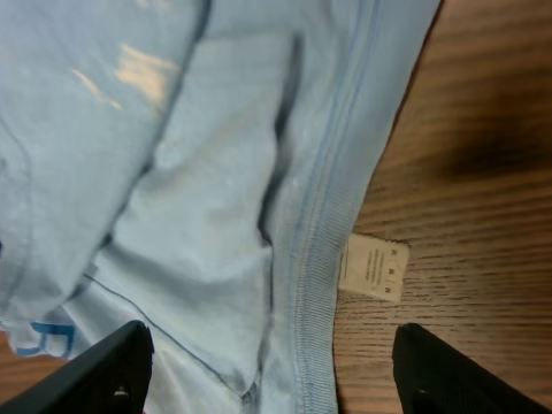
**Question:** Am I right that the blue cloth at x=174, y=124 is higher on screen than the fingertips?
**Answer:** yes

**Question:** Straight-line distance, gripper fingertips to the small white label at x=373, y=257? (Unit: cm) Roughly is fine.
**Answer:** 7 centimetres

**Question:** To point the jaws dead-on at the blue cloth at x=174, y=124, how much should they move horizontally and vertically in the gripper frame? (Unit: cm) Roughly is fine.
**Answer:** left 4 centimetres / up 4 centimetres

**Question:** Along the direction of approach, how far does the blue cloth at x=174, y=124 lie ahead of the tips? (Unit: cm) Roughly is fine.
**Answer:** 9 centimetres

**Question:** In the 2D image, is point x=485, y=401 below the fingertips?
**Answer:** yes

